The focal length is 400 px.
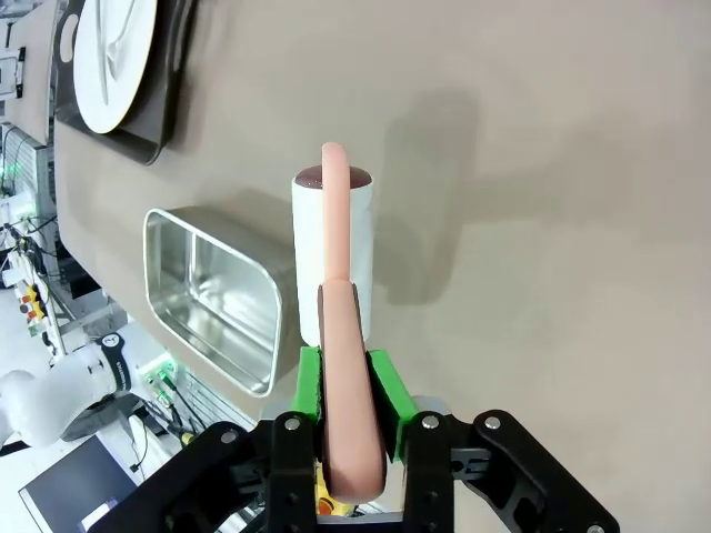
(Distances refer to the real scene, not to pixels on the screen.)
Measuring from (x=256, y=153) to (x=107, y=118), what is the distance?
0.877 feet

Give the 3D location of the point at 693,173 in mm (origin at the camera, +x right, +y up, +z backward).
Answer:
(188, 56, -163)

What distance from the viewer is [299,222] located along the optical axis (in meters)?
0.190

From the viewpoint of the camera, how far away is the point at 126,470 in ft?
2.983

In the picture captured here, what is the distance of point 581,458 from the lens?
0.245m

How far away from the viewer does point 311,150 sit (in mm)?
293

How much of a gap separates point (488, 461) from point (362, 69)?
0.248 metres

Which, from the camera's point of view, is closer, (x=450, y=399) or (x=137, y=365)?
(x=450, y=399)

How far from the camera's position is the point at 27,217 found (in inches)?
51.17

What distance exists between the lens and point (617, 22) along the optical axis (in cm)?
16.0

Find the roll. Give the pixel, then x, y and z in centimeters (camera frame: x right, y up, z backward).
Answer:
(309, 250), at (-2.3, 1.1, -19.2)

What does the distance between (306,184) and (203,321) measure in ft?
0.892

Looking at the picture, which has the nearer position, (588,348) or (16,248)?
(588,348)

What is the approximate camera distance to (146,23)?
0.325m

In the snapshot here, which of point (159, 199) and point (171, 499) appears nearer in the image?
point (171, 499)

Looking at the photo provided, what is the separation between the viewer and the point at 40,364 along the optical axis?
2459mm

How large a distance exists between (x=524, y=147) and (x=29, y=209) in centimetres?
186.2

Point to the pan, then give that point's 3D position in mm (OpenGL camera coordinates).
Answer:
(211, 300), at (-156, -28, -412)

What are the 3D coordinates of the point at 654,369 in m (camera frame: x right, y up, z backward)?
(0.191, -0.061, -0.203)
